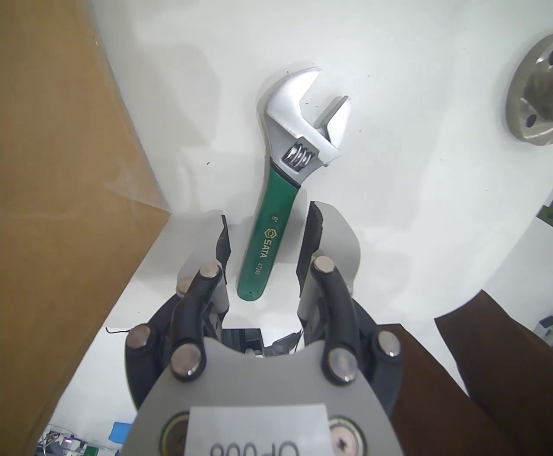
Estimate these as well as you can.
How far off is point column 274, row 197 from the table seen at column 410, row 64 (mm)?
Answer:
about 88 millimetres
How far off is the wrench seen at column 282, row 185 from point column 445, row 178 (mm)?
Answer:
about 98 millimetres
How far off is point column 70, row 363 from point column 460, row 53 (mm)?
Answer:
about 188 millimetres
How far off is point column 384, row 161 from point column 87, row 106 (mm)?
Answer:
about 135 millimetres
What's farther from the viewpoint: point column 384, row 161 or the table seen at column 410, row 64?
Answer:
point column 384, row 161
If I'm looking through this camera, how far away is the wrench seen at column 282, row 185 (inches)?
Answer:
about 4.4 inches
